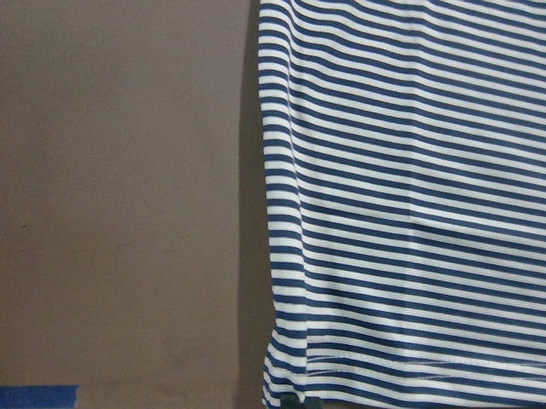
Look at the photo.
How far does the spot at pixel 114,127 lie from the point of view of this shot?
The spot at pixel 114,127 is at a depth of 182 millimetres.
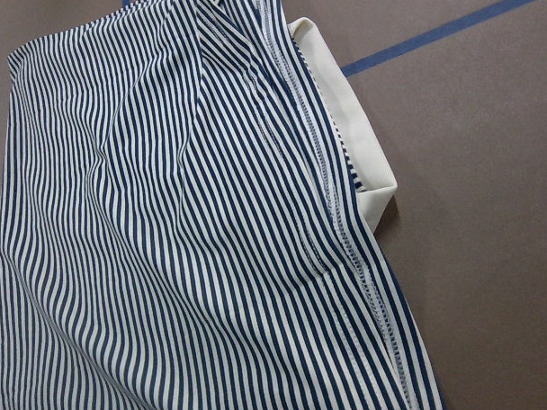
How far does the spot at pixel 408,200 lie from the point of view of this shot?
The spot at pixel 408,200 is at a depth of 262 millimetres.
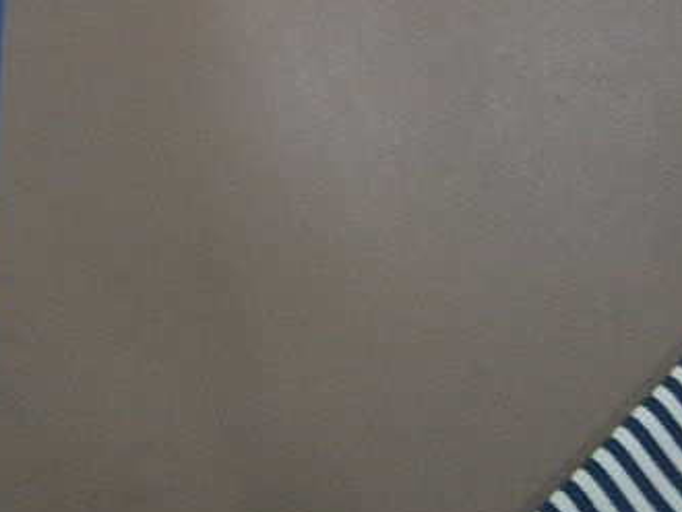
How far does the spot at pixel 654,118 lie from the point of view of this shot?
The spot at pixel 654,118 is at a depth of 234 millimetres.
